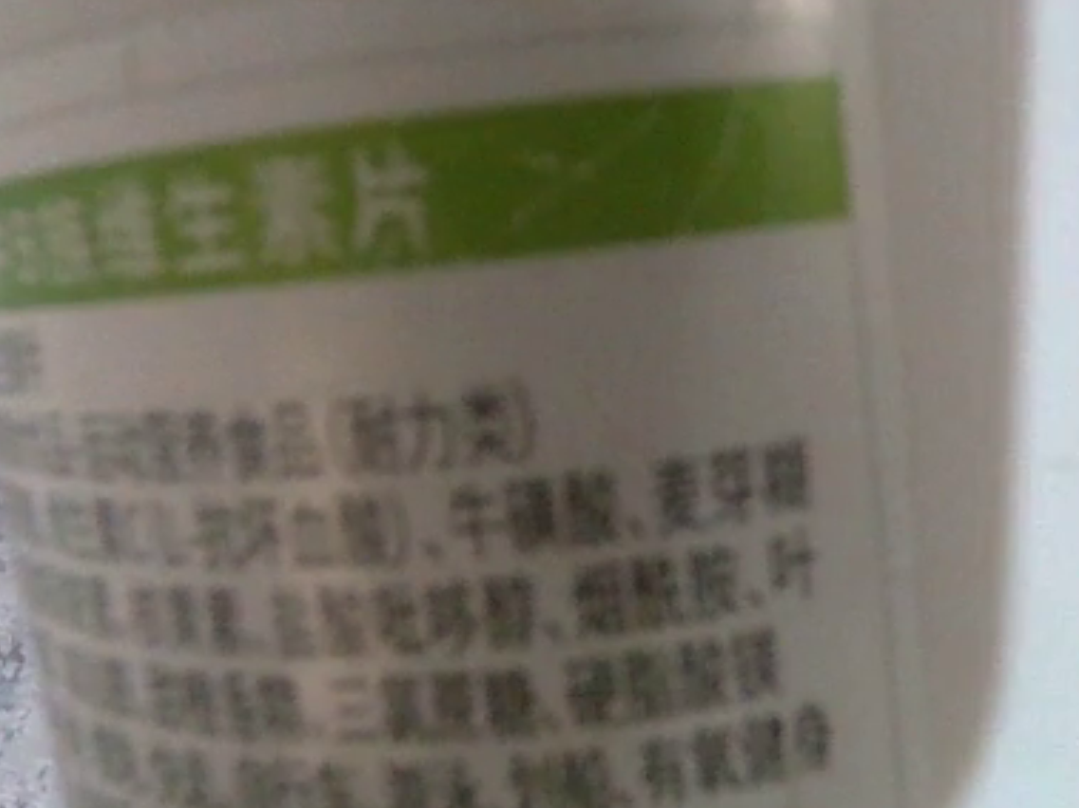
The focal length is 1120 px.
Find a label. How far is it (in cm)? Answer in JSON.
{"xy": [434, 431], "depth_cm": 4.1}
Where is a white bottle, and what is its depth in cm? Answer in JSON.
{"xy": [530, 152], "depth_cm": 4.1}
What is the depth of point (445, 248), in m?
0.041
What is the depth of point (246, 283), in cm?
4.1
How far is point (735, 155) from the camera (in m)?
0.042
